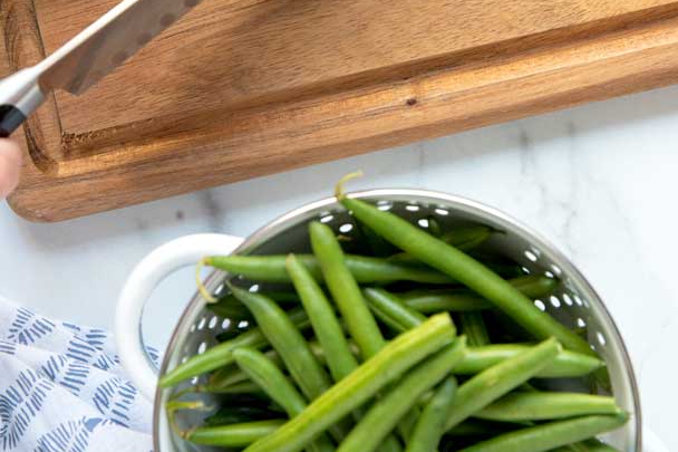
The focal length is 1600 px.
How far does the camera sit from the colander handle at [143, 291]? around 666 mm
